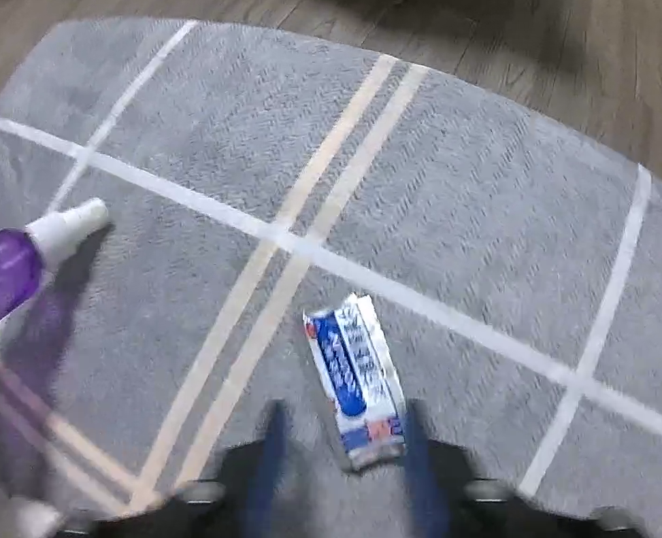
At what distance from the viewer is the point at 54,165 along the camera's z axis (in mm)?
185

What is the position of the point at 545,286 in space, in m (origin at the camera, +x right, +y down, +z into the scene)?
(0.082, 0.005, 0.146)

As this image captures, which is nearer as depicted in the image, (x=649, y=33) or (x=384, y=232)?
(x=384, y=232)

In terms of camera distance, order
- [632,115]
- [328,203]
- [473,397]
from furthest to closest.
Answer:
1. [632,115]
2. [328,203]
3. [473,397]

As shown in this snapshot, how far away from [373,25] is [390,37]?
1.27 inches

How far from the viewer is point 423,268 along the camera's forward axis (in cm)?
15.3

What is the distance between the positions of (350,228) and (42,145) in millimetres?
185

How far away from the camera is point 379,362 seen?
14.1 centimetres

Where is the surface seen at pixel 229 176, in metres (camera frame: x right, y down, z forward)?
(-0.043, -0.040, 0.171)

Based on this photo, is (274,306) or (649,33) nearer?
(274,306)

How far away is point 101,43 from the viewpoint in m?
0.208

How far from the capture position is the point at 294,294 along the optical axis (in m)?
0.155

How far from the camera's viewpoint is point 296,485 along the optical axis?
0.136m

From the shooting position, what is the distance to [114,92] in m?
0.193

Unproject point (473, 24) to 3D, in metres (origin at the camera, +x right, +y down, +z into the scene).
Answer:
(0.188, -0.337, 0.475)

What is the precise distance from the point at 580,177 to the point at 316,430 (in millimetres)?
151

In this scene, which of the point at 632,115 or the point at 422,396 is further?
the point at 632,115

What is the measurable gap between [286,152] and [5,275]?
0.127 metres

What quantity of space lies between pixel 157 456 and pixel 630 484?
19.2 centimetres

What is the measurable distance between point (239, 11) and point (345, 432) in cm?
58.9

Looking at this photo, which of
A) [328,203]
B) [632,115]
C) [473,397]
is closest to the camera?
[473,397]

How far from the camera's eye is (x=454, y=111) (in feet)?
0.554

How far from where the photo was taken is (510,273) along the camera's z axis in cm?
14.9
